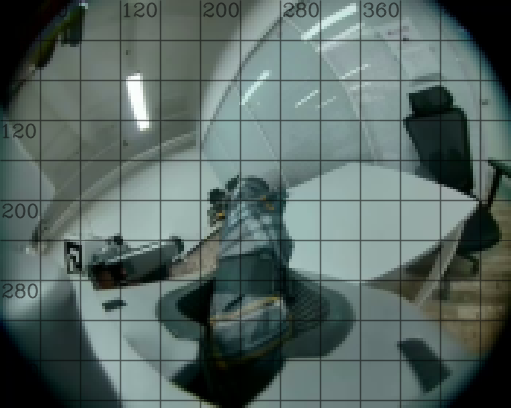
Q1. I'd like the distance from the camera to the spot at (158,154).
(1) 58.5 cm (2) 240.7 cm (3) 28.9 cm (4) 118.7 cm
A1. 2

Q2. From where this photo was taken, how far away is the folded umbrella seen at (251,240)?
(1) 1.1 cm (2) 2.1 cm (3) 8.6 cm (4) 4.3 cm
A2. 3

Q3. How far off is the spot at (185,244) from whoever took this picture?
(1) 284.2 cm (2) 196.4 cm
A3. 1

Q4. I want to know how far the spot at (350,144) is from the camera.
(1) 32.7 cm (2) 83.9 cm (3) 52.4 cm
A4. 2

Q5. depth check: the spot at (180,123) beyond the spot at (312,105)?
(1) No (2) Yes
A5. 2

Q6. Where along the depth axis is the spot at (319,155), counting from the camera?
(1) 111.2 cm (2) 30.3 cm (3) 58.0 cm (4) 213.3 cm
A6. 1

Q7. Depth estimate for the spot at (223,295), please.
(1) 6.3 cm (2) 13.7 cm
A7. 1

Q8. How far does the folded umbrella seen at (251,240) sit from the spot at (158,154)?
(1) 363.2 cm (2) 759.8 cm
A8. 1

